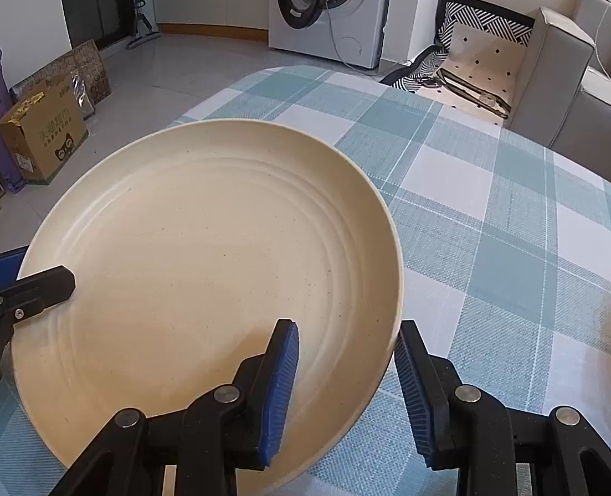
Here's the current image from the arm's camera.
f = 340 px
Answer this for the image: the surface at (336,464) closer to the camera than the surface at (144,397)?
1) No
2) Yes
1
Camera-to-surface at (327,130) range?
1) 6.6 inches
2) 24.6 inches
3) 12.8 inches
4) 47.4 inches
3
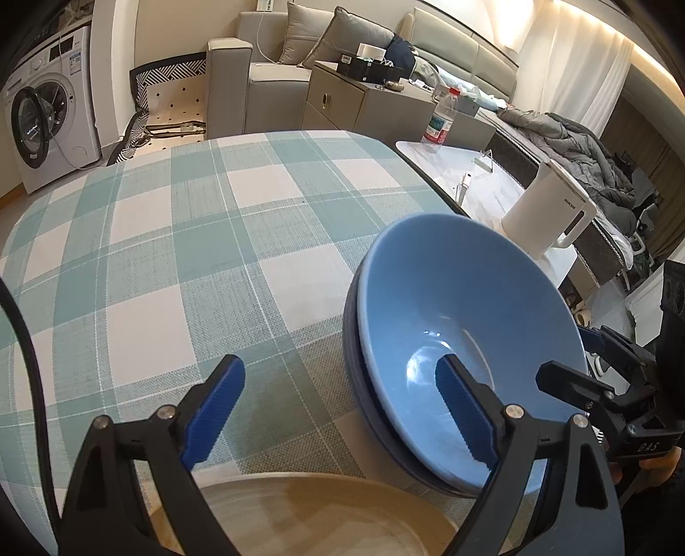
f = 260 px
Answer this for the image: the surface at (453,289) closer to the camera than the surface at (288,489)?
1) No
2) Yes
1
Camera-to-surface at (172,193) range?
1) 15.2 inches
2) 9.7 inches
2
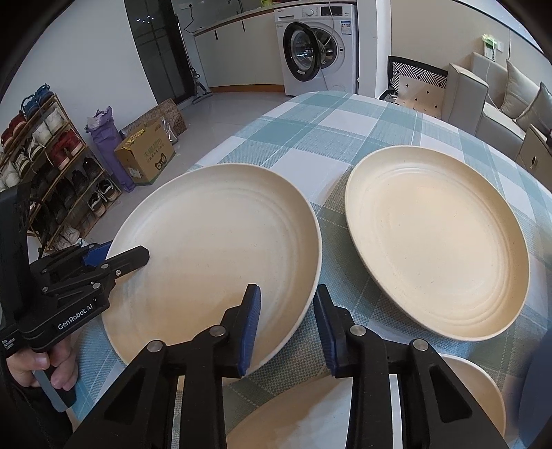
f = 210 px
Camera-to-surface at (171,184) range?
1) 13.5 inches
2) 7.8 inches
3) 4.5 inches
2
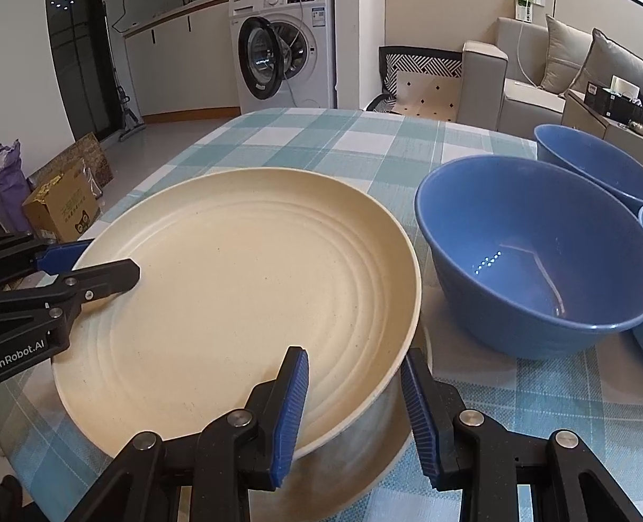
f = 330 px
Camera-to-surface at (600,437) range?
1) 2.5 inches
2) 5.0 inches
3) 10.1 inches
2
